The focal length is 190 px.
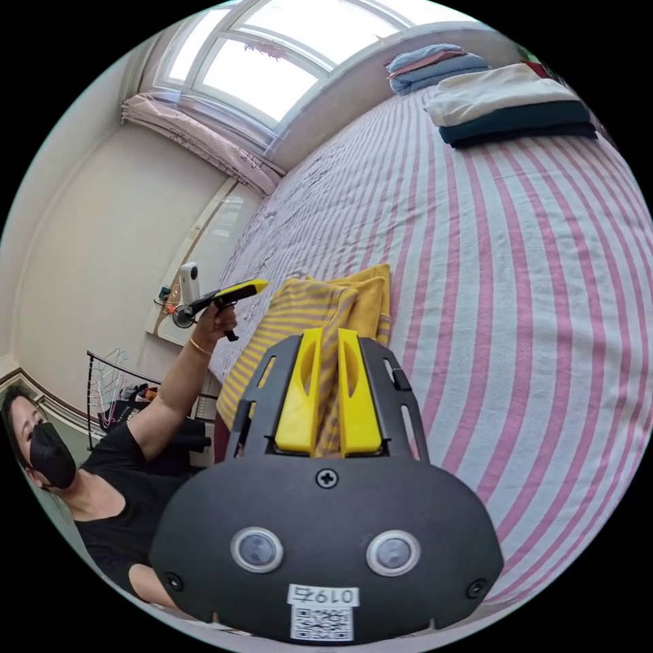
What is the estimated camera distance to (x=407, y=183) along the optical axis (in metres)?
0.353

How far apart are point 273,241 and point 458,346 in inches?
45.93

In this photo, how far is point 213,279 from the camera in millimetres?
2140

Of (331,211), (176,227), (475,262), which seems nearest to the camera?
(475,262)

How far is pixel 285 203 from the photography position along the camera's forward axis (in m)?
1.354

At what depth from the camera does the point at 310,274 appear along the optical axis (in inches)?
21.07

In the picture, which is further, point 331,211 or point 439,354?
point 331,211

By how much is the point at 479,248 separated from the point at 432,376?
0.182 m

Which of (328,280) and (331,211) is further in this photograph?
(331,211)

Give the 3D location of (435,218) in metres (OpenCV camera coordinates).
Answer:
(0.185, -0.196, 0.267)

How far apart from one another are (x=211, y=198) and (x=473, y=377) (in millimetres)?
3244

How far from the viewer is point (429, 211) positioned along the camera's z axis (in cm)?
28.1

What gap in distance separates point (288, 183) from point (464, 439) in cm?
231.6

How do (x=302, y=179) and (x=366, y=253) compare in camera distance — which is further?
(x=302, y=179)

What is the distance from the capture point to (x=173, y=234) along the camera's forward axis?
1789mm

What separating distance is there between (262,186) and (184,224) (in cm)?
120.7

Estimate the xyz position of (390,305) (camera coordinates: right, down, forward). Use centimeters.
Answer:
(9.7, -4.1, 28.9)

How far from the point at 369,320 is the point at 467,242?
0.607ft

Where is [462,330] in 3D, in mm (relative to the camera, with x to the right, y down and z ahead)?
(155, -1, 189)

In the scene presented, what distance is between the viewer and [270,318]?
0.498 metres

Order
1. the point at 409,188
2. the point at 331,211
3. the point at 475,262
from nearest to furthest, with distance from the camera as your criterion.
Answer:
the point at 475,262, the point at 409,188, the point at 331,211

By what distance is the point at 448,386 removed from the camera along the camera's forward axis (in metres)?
0.181

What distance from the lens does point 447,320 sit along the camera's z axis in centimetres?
20.8
